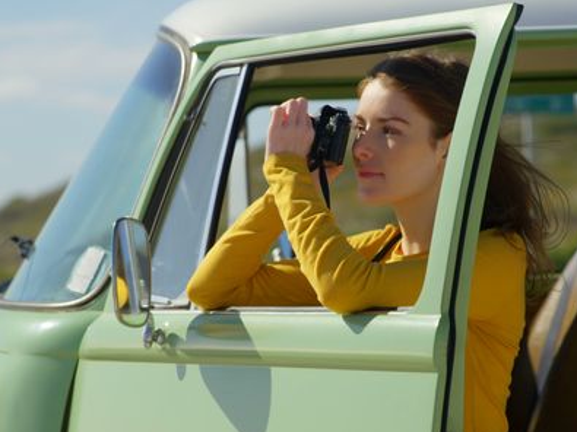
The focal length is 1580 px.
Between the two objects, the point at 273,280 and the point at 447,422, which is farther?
the point at 273,280

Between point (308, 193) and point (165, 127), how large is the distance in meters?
0.97

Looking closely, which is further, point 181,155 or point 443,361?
point 181,155

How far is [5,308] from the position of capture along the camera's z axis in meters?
4.45

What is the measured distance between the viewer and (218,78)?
3.92m

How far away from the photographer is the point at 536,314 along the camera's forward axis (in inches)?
212

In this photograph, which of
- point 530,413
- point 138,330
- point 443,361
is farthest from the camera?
point 530,413

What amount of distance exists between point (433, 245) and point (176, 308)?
0.92 meters

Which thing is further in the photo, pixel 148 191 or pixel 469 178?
pixel 148 191

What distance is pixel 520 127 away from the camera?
7.54 m

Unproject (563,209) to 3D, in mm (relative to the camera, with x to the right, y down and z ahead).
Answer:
(678, -16, 3922)

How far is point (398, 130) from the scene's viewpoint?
345 cm

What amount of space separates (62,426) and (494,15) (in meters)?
1.52

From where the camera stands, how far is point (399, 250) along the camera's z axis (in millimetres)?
3660

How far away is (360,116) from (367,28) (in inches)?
8.3

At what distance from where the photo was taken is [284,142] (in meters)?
3.41

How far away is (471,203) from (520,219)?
462 millimetres

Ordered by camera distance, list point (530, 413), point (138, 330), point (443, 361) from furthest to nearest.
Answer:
1. point (530, 413)
2. point (138, 330)
3. point (443, 361)

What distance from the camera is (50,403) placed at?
12.7ft

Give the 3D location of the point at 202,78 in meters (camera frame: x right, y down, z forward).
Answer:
(-0.21, -0.34, 3.92)

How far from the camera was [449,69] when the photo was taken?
3516 mm

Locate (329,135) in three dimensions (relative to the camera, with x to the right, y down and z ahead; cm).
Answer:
(9, -18, 344)

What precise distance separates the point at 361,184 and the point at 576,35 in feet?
2.47
